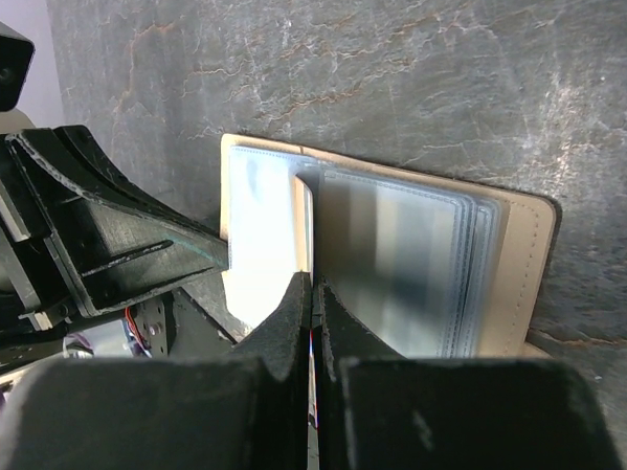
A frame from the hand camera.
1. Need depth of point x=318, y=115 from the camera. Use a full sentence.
The range from the camera to point x=318, y=115 is 16.4 cm.
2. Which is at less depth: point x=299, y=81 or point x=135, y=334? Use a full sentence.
Of point x=299, y=81 and point x=135, y=334, nearest the camera position is point x=299, y=81.
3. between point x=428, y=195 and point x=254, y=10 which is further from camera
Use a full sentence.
Measured from the camera, the farther of point x=428, y=195 and point x=254, y=10 is point x=254, y=10.
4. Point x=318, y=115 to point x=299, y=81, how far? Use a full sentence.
In the real scene, point x=318, y=115 and point x=299, y=81 are separated by 1.8 cm, point to point.
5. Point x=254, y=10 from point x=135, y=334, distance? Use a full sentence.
The 3D distance between point x=254, y=10 and point x=135, y=334 comes to 32.9 cm.
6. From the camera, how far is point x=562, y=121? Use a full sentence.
From where the picture was taken, point x=562, y=121 is about 9.9 cm away.
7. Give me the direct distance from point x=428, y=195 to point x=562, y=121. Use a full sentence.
Measured point to point, point x=428, y=195 and point x=562, y=121 are 4.0 cm apart.
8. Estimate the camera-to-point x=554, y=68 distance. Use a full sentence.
Along the camera's viewing axis, point x=554, y=68 is 9.8 cm out.
